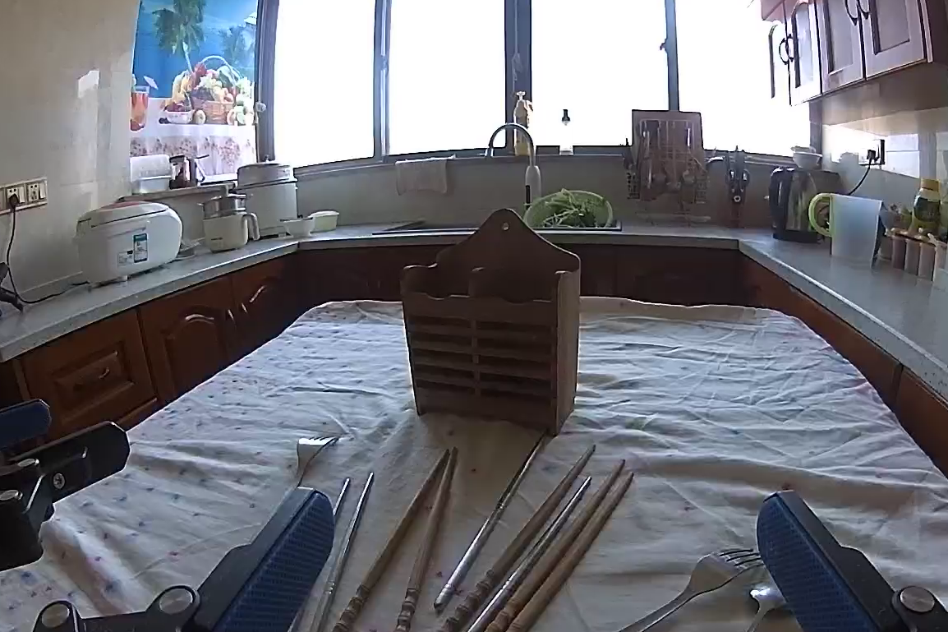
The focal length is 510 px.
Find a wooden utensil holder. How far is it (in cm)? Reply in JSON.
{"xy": [490, 313], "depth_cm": 42.0}
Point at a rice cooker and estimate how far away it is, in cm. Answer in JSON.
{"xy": [124, 239], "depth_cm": 102.2}
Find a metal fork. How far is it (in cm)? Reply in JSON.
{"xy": [718, 569], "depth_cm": 24.8}
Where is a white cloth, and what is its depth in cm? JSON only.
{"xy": [727, 406], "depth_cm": 47.2}
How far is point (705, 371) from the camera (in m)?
0.56
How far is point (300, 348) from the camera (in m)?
0.66
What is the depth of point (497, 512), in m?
0.33
